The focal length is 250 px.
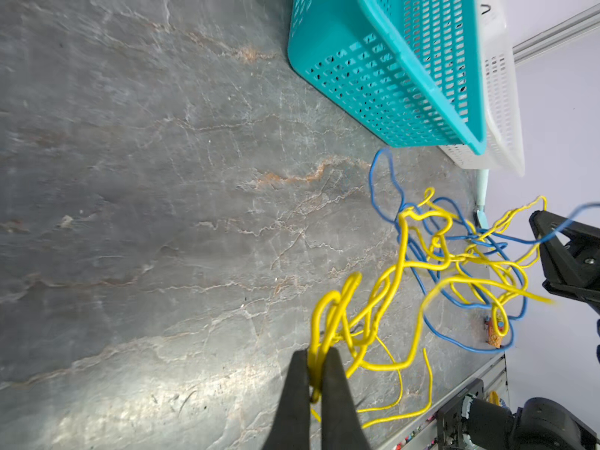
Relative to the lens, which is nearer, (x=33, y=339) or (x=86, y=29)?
(x=33, y=339)

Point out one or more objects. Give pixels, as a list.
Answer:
- yellow cable (404, 268)
- blue cable (372, 183)

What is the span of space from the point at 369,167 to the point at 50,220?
0.289 metres

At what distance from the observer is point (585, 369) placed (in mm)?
527

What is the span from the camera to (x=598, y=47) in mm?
554

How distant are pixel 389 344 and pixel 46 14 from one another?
0.380 meters

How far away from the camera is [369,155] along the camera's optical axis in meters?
0.318

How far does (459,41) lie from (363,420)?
45.3 centimetres

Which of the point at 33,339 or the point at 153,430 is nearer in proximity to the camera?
the point at 33,339

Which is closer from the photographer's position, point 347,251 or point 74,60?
point 74,60

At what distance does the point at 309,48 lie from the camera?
21.0cm

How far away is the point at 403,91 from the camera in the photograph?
22.1 cm

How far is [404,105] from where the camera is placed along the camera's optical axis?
0.242 meters

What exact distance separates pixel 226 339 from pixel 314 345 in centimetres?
11.0

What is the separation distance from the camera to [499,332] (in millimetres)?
532

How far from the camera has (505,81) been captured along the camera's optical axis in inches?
20.38

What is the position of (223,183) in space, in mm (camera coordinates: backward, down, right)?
(-191, -29, -57)

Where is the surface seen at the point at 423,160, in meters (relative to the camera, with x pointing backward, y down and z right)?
(-0.420, -0.102, 0.210)
